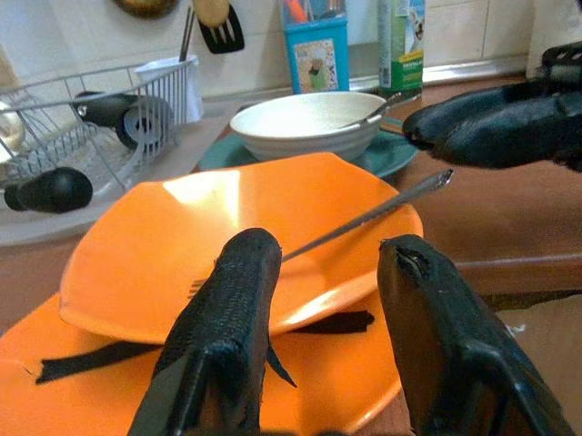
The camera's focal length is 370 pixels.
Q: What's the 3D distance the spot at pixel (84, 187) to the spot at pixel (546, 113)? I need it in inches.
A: 14.5 inches
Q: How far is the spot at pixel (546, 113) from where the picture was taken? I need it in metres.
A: 0.159 metres
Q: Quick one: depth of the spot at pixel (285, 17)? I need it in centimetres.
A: 58.6 centimetres
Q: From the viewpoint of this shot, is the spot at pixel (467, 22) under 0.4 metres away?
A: no
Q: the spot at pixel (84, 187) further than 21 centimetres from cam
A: yes
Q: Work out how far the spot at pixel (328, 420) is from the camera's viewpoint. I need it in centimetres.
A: 15.0 centimetres
